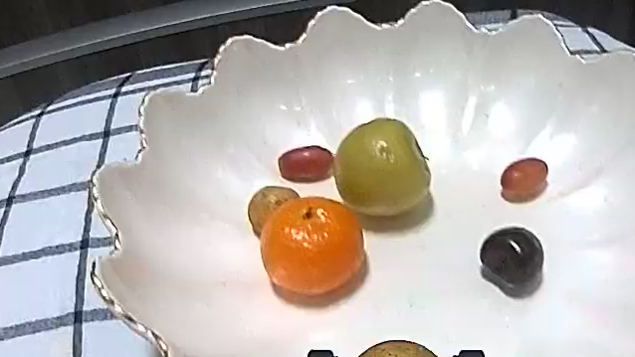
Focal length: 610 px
So between the dark cherry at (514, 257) and the green fruit at (381, 167), which one is the smaller item in reality?
A) the dark cherry
B) the green fruit
A
Versus the green fruit at (381, 167), is the dark cherry further right or further left in the image?
A) right
B) left
A
For reaching the orange at (310, 239), does the green fruit at (381, 167) go up or down in the picture?
A) up
B) down
B
What displacement of the orange at (310, 239), in camera-frame left/right, up/down and forward/back, would make it coincide with the dark cherry at (514, 257)?
A) left 8.8 centimetres, then down 0.8 centimetres, then forward 0.7 centimetres
B) right 8.8 centimetres, then down 0.8 centimetres, then forward 0.7 centimetres
B
